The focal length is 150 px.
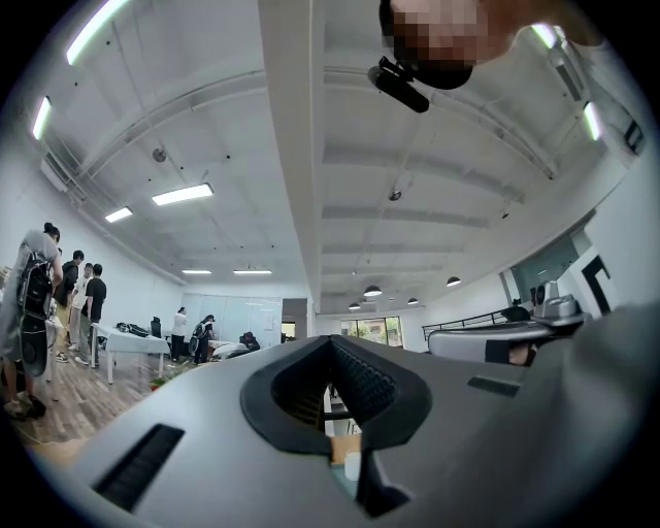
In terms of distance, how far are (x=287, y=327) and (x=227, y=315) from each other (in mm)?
3570

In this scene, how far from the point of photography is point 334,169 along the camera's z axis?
103.62 inches

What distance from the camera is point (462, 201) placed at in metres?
3.254

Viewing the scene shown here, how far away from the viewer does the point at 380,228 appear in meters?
4.235

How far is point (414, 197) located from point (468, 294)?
5803 mm

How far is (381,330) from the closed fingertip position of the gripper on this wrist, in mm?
8867

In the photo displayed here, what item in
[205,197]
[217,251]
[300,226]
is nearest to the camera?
[300,226]

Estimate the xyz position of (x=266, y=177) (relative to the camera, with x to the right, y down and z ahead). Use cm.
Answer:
(-117.3, -159.3, 263.0)

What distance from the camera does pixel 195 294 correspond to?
16.892ft

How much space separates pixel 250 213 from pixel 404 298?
26.724 feet

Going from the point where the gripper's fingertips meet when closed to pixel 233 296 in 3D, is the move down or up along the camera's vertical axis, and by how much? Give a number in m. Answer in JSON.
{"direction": "down", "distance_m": 1.258}

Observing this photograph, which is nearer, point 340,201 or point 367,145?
point 367,145

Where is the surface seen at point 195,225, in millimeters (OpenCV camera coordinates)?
(-3716, -1024, 3518)

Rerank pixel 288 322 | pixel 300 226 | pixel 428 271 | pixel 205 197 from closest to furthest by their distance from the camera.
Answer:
pixel 300 226
pixel 205 197
pixel 428 271
pixel 288 322

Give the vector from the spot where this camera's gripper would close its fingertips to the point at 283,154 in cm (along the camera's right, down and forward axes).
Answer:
(-29.9, -74.3, 75.1)

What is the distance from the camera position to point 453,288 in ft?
21.251

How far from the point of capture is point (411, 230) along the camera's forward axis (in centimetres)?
434.7

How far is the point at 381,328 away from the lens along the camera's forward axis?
304.99 inches

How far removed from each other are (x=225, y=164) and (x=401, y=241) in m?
5.147

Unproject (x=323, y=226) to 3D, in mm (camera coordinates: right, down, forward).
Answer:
(-143, -946, 4068)

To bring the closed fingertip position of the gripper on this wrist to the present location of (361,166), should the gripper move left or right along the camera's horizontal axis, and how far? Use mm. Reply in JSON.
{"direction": "right", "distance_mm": 538}

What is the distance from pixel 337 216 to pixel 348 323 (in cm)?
610.9

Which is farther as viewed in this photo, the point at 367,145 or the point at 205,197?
the point at 205,197

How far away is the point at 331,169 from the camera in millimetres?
2628

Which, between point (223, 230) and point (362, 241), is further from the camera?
point (362, 241)

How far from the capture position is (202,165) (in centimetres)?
210.7

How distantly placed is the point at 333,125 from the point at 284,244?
3610mm
